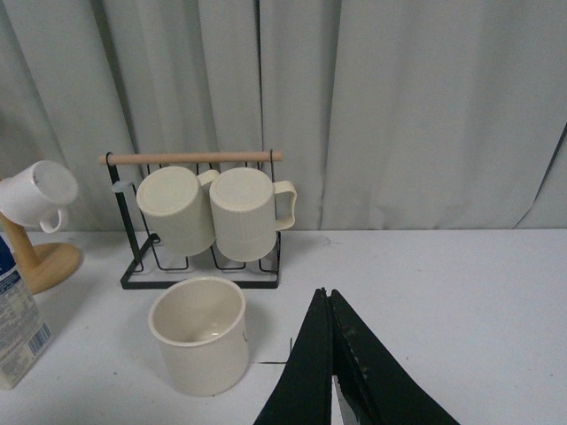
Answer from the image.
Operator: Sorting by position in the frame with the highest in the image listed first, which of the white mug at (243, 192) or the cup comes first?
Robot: the white mug
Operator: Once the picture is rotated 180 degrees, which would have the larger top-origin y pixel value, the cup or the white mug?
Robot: the white mug
